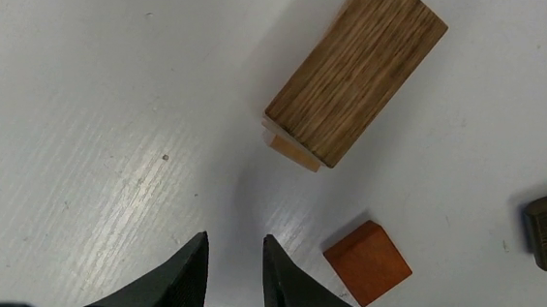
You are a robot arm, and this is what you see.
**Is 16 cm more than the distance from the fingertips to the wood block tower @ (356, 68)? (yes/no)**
Yes

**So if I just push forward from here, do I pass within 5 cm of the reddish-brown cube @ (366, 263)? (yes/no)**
No

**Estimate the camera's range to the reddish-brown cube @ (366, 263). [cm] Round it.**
18

